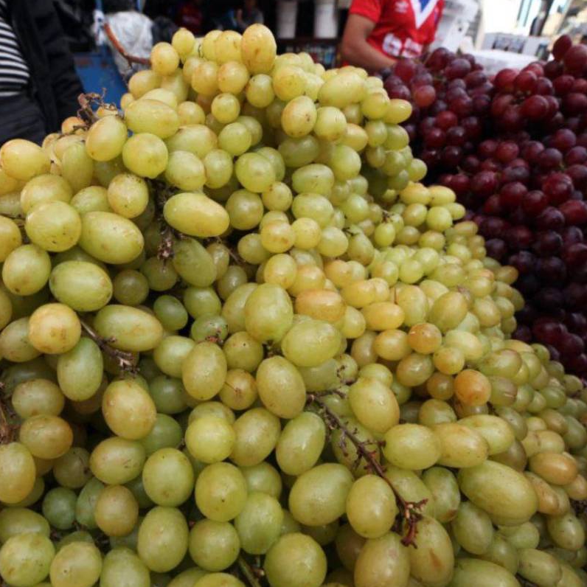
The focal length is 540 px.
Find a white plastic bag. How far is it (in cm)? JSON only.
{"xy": [130, 37], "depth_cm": 157.7}
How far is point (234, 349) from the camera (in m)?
0.38
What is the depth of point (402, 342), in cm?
43.1
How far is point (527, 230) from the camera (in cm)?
63.4
